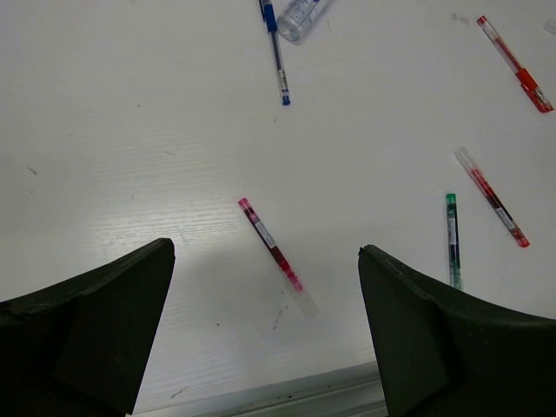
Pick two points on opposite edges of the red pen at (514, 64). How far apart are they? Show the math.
Actual size ≈ 14.7 cm
Edges: (481, 16), (547, 111)
Size in the image = √((547 - 481)² + (111 - 16)²) = 116 px
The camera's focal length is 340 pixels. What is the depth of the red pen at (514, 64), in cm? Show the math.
Depth = focal length · actual size / size in the image = 340 · 14.7 / 116 = 43.1 cm
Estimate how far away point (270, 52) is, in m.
0.38
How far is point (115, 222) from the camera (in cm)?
32.8
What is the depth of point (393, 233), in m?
0.38
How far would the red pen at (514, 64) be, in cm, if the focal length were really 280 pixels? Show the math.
Depth = focal length · actual size / size in the image = 280 · 14.7 / 116 = 35.5 cm
